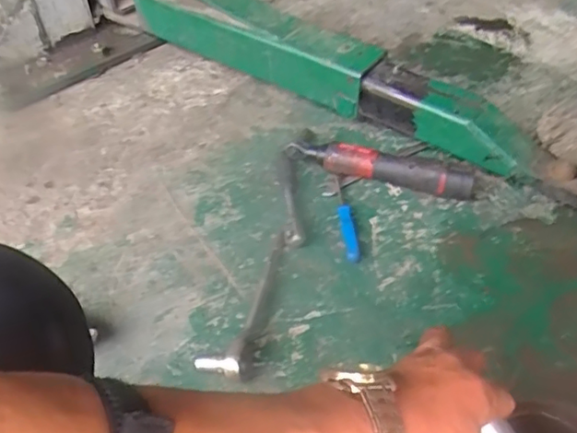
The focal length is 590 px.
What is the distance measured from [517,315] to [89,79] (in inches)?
34.35

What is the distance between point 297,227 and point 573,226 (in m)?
0.394

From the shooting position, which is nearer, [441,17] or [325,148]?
[325,148]

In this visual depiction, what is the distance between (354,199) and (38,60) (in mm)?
669

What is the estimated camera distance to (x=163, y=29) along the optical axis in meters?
1.177

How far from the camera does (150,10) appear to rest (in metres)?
1.161

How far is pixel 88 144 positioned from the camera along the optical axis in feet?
3.358

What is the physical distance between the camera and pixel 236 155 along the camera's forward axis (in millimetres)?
986

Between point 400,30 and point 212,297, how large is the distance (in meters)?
0.717

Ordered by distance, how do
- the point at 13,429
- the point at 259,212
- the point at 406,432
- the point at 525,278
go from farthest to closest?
the point at 259,212 > the point at 525,278 > the point at 406,432 > the point at 13,429

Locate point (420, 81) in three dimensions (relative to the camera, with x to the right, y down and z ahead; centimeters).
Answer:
(20.4, -20.8, 91.6)

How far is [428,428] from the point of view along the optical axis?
1.047 ft

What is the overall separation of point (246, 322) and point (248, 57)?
1.663 feet

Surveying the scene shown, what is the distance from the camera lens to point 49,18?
1.123 m

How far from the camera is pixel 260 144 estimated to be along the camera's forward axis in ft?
3.287

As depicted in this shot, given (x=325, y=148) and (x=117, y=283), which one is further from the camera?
(x=325, y=148)

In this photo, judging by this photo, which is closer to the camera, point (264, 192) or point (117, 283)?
point (117, 283)

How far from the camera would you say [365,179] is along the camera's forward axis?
3.004 feet

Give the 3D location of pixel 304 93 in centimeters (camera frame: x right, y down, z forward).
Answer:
(2.8, -21.3, 102.9)

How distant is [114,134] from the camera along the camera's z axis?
3.415 ft

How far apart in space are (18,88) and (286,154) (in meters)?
0.547

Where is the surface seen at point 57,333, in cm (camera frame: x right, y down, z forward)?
(-12.2, 6.2, 31.4)

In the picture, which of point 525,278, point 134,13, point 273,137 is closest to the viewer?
point 525,278
